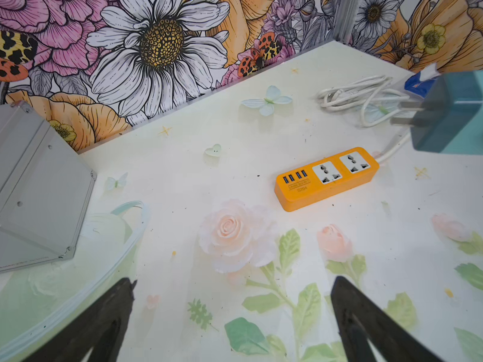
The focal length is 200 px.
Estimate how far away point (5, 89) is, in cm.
35.6
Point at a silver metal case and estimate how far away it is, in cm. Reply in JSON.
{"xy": [14, 194], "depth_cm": 24.4}
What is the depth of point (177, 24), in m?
0.432
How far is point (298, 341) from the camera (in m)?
0.229
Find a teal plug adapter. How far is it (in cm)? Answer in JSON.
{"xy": [465, 115], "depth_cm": 10.4}
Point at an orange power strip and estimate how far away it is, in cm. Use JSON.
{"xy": [327, 179], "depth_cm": 31.5}
